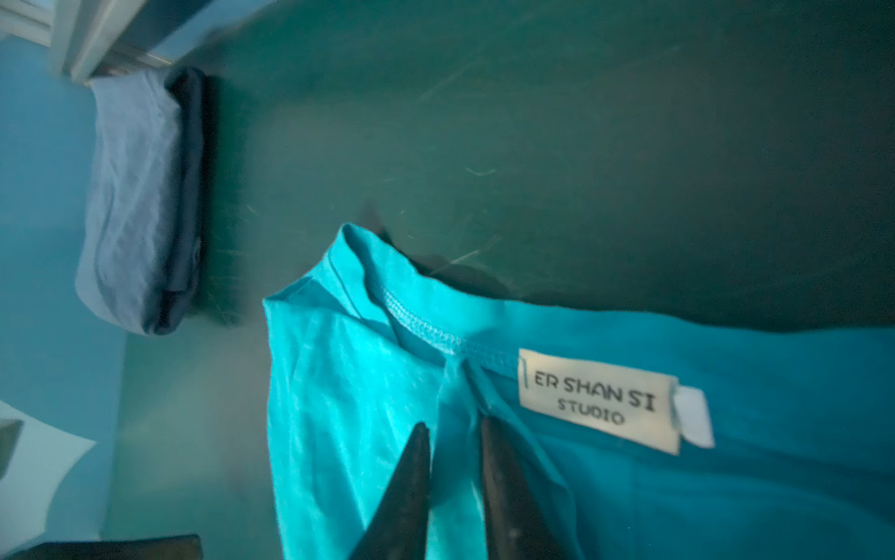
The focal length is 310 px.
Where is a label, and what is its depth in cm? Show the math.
Pixel: (598, 400)
Opposite edges: (591, 427), (609, 364)
Span in pixels = sqrt((609 - 591)^2 + (427 - 364)^2) = 66 px
Actual span ≈ 1.6 cm
Depth = focal length * actual span / span in pixels = 310 * 1.6 / 66 = 7.5 cm
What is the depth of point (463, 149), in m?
0.11
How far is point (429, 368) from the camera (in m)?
0.11
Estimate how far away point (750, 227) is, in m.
0.07
